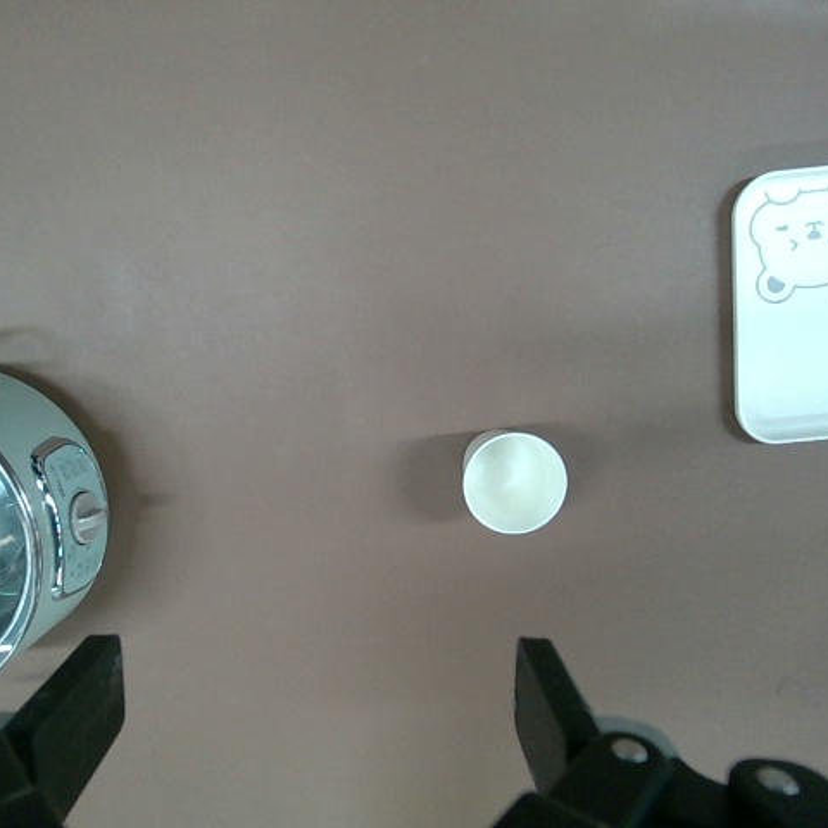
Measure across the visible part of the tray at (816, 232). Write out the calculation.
Actual size ~ 22.1 cm
Edges: (820, 168), (820, 439)
Apparent size = 439 - 168 = 271 px
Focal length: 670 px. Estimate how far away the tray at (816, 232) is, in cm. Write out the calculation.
Distance from the camera = focal length * actual size / apparent size = 670 * 22.1 / 271 = 54.6 cm
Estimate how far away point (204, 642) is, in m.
0.62
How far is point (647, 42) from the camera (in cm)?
53.0
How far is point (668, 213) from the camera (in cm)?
54.7
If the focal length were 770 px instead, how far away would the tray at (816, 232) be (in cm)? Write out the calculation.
Distance from the camera = focal length * actual size / apparent size = 770 * 22.1 / 271 = 62.8 cm
